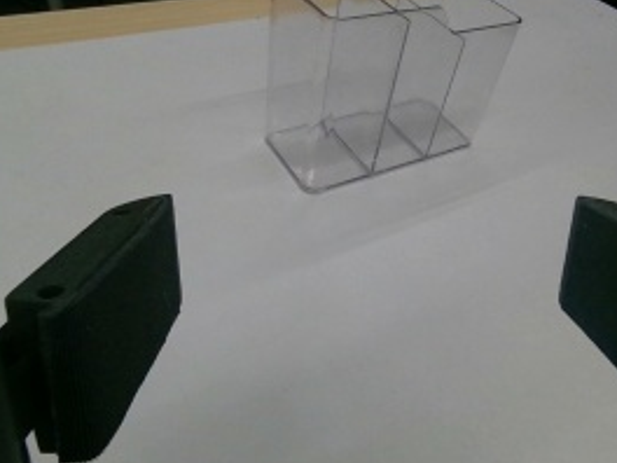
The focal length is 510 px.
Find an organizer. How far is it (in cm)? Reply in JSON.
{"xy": [391, 38], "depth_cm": 23.6}
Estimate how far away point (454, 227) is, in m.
0.279
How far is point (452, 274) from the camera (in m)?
0.256
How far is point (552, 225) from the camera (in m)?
0.292
